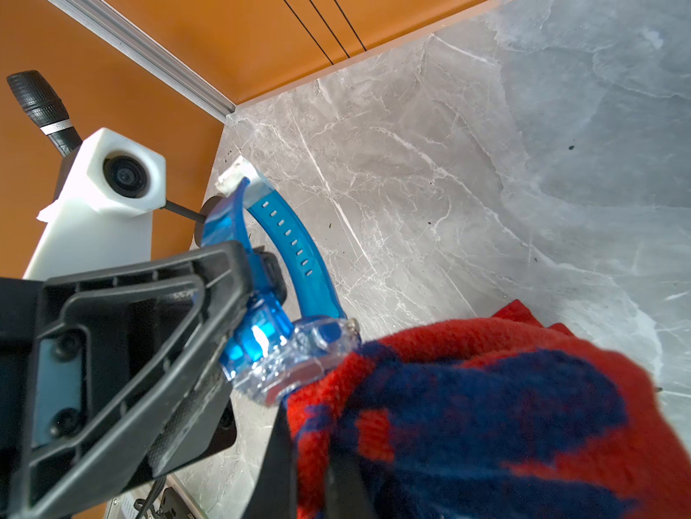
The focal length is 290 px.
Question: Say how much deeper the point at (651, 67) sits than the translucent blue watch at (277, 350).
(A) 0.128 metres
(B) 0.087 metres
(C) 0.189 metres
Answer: C

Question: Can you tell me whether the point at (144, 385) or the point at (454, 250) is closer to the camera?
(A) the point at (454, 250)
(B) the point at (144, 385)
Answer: B

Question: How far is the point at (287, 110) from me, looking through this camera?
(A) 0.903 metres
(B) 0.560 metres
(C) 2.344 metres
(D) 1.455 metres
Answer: B

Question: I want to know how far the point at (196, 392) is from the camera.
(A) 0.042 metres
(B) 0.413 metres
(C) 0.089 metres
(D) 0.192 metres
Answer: C

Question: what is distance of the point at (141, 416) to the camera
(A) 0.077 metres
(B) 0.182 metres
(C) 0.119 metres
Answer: A

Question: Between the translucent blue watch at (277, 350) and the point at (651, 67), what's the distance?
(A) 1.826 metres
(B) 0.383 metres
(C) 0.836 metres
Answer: B

